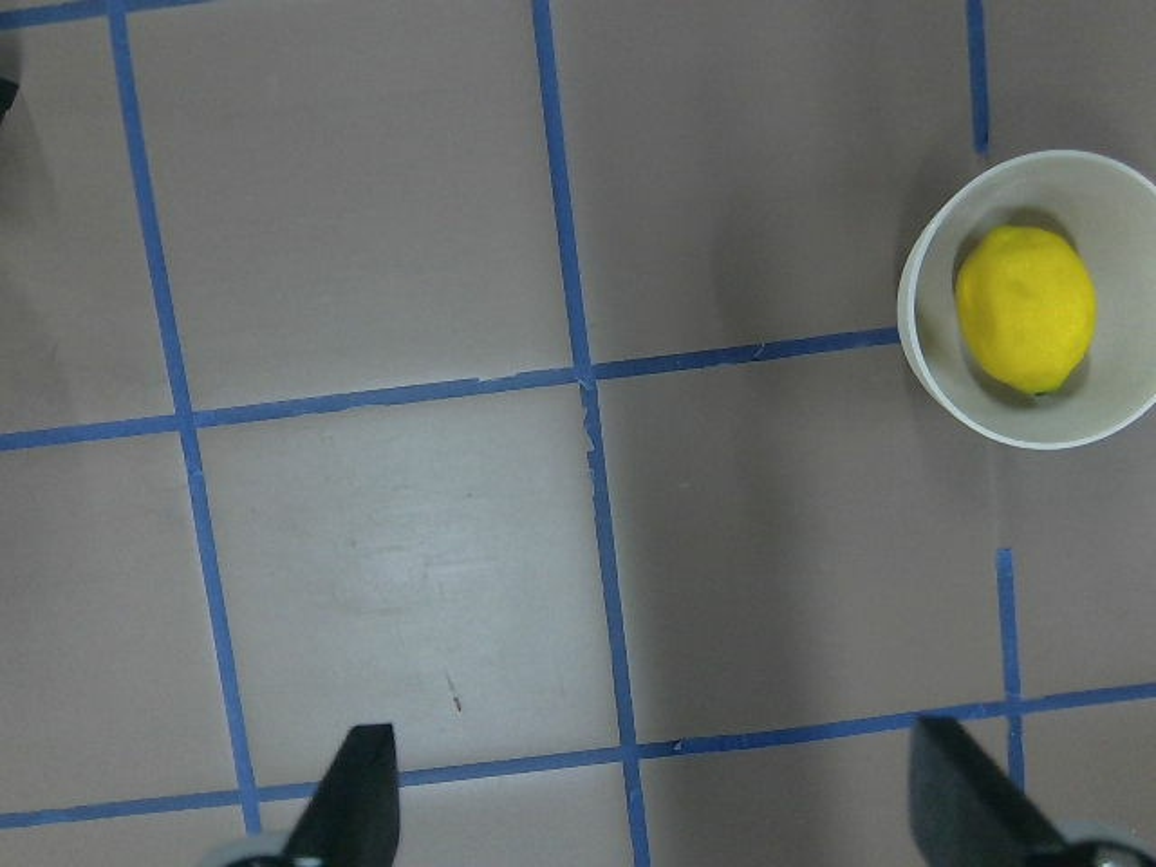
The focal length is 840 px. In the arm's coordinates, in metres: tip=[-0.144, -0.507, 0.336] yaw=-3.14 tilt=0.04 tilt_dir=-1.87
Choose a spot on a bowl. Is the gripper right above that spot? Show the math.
Bowl: pixel (1086, 197)
Where the gripper would land: (602, 487)
Offset right in the image ≈ 0.261 m
Offset up in the image ≈ 0.158 m
Image right, in the arm's axes = (cos(yaw), sin(yaw)) = (cos(-3.14), sin(-3.14)) = (-1.000, -0.002)
Image up, in the arm's axes = (-sin(yaw), cos(yaw)) = (0.002, -1.000)
Move = offset right * image right + offset up * image up = 0.261 * (-1.000, -0.002) + 0.158 * (0.002, -1.000) = (-0.261, -0.159) m
Target = tip + move = (-0.144, -0.507) + (-0.261, -0.159) = (-0.405, -0.666) m
Length of the move = sqrt((-0.261)^2 + (-0.159)^2) = 0.306 m
Lined up (within 0.02 m)? 0.306 >= 0.02, so no
